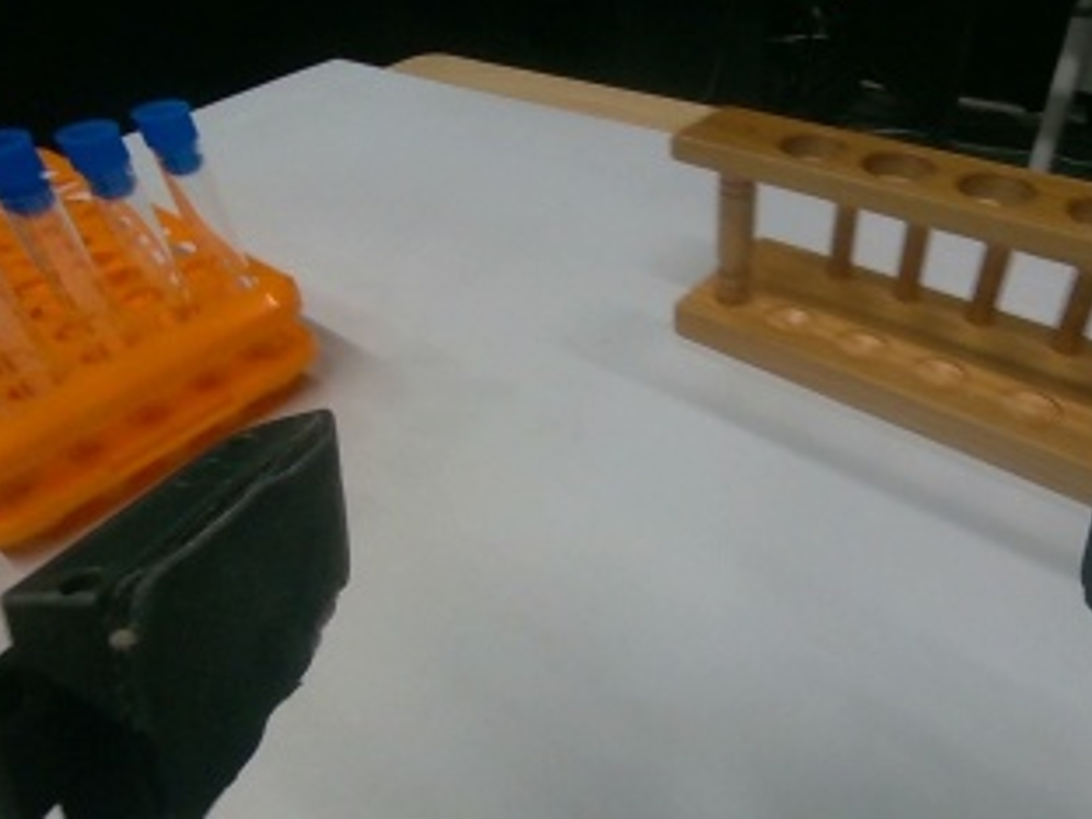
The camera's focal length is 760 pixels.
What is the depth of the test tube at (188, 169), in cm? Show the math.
Physical size: about 6.6 cm
Edge pixels: (156, 102), (245, 288)
Size in pixels = sqrt((245 - 156)^2 + (288 - 102)^2) = 206 px
Depth = focal length * physical size / size in pixels = 760 * 6.6 / 206 = 24.3 cm
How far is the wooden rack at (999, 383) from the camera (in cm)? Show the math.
Physical size: about 9.2 cm
Edge pixels: (996, 464), (1055, 175)
Size in pixels = sqrt((1055 - 996)^2 + (464 - 175)^2) = 295 px
Depth = focal length * physical size / size in pixels = 760 * 9.2 / 295 = 23.7 cm
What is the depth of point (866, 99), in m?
2.13
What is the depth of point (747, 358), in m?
0.30
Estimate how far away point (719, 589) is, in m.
0.22
